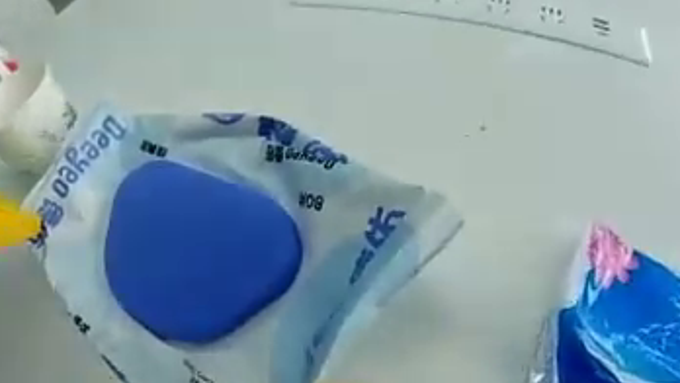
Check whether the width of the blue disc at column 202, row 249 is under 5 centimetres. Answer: Nope.
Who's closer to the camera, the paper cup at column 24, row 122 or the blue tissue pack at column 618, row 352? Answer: blue tissue pack
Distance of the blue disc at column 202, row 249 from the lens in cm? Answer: 16
